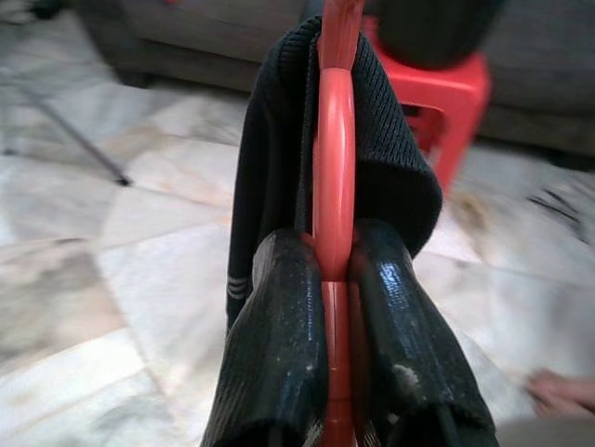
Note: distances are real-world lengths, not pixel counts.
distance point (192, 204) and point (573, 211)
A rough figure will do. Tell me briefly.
Close to 46 inches.
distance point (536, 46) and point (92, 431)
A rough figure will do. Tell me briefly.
Close to 54 inches.
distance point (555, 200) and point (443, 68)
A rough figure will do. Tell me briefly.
Close to 28 inches.
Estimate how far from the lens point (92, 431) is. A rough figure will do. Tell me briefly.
29 inches, roughly.
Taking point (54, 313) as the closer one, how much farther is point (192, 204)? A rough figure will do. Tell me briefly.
My estimate is 7 inches.
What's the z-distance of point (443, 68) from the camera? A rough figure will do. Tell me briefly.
It's roughly 32 inches from the lens.
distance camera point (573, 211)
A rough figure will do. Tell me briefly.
About 47 inches.
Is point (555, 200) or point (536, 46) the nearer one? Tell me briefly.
Point (536, 46) is closer to the camera.
